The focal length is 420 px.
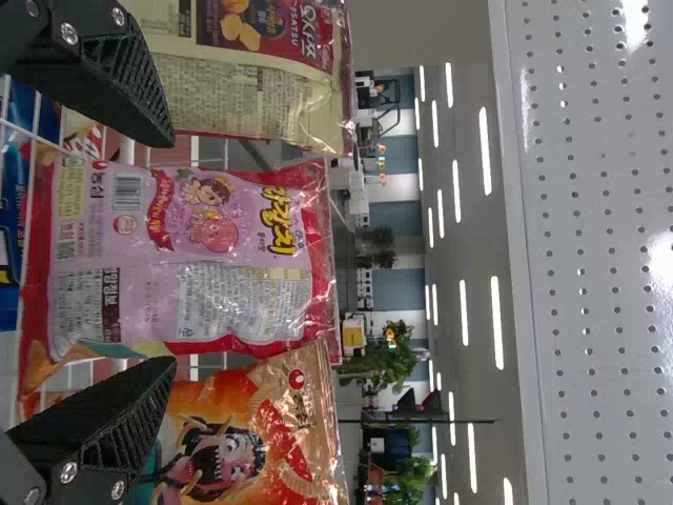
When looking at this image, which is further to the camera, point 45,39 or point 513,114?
point 513,114

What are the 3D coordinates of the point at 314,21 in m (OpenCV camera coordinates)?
(-0.023, -0.200, 0.360)

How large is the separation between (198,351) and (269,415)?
71mm

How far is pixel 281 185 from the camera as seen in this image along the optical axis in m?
0.328

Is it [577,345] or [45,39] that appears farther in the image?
[577,345]

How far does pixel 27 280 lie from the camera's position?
267mm

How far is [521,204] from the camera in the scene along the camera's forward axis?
13.51 inches

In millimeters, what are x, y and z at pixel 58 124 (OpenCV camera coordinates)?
(-220, -98, 319)

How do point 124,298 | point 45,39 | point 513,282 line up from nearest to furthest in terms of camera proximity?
1. point 45,39
2. point 124,298
3. point 513,282

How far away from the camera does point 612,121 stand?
0.344 metres

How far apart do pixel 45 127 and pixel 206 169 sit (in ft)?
0.413

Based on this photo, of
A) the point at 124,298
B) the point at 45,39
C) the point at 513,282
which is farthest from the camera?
the point at 513,282

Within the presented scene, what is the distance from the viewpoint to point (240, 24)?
33.2 centimetres

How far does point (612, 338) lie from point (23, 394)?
1.377 feet

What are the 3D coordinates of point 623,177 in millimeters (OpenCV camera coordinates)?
(232, -60, 339)

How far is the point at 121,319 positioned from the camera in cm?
26.5

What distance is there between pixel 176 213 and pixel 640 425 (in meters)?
0.383

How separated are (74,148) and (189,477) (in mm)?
265

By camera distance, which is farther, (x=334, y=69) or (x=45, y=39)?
(x=334, y=69)

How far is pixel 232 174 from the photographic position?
318mm

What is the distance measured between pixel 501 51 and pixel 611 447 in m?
0.338

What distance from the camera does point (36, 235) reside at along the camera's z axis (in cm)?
26.7

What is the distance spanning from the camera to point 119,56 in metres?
0.116
